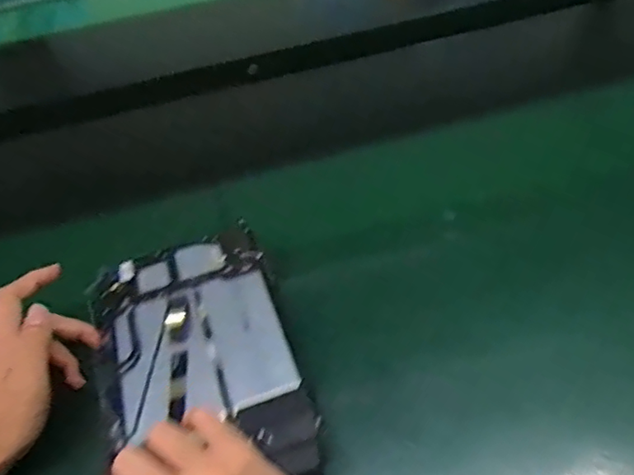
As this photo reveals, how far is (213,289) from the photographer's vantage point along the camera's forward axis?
19.84 inches

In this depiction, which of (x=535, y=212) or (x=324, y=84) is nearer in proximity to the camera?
(x=535, y=212)

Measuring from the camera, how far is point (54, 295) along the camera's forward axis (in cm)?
49.8

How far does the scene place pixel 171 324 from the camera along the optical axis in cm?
46.9

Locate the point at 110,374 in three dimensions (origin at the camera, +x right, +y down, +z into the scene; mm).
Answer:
(-166, 110, 455)

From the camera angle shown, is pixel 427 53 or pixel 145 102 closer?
pixel 145 102

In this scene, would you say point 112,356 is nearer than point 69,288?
Yes

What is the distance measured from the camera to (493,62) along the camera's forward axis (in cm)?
92.6

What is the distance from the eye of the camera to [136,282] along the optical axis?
1.701 ft

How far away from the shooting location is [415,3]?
4.705 feet

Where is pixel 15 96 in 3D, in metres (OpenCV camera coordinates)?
(-0.338, -0.157, 0.649)

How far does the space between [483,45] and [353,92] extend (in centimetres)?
23.2

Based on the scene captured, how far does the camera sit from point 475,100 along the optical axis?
951 mm

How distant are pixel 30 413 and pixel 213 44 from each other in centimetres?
65.9

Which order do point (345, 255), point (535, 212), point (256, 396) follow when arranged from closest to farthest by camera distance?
point (256, 396)
point (345, 255)
point (535, 212)

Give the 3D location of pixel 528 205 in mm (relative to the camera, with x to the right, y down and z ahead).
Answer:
(240, -36, 636)

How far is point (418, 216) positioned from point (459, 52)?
0.430m

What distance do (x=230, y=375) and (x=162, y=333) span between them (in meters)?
0.075

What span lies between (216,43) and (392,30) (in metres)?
0.277

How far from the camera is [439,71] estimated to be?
0.914 meters

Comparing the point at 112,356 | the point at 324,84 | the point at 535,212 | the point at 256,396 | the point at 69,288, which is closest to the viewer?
the point at 256,396

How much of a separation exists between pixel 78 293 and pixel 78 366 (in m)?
0.069

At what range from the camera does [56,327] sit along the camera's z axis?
468 millimetres
